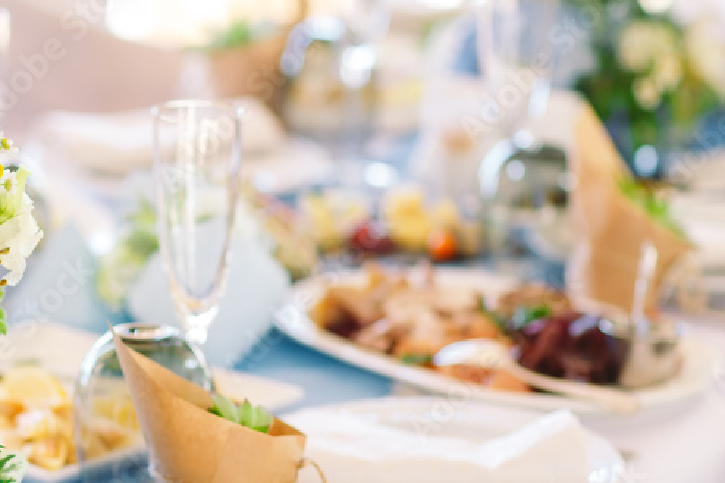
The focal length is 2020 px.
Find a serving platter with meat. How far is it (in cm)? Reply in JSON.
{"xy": [476, 311], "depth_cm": 161.9}
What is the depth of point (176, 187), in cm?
127.7
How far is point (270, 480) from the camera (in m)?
1.21
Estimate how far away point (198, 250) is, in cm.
129.7
